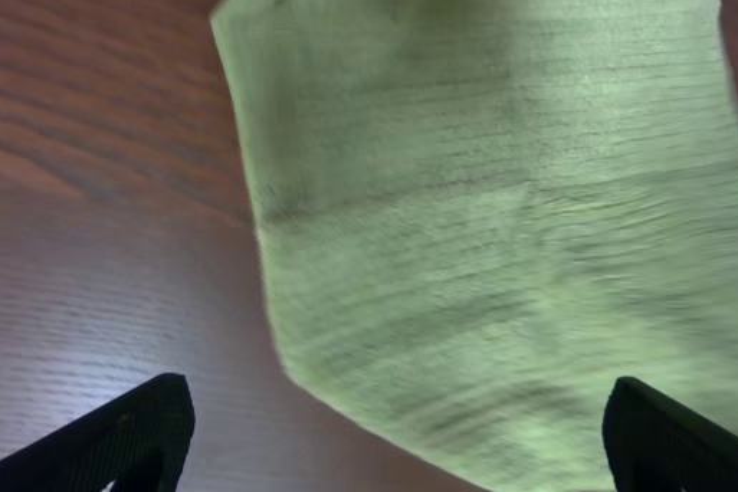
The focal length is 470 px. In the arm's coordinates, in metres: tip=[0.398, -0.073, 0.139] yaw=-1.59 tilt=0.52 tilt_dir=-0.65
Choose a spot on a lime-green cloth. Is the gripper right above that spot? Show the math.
Lime-green cloth: at (538, 239)
Spot straight below the gripper: (298, 286)
Gap right in the picture ≈ 0.138 m
Gap up in the picture ≈ 0.024 m
Picture right, in the arm's axes = (cos(yaw), sin(yaw)) = (cos(-1.59), sin(-1.59)) = (-0.019, -1.000)
Picture up, in the arm's axes = (-sin(yaw), cos(yaw)) = (1.000, -0.019)
Move = gap right · picture right + gap up · picture up = 0.138 · (-0.019, -1.000) + 0.024 · (1.000, -0.019) = (0.021, -0.138) m
Target = tip + move = (0.398, -0.073) + (0.021, -0.138) = (0.419, -0.211) m
Distance to move = √(0.021² + (-0.138)²) = 0.140 m
Lined up (within 0.02 m)? 0.140 ≥ 0.02, so no
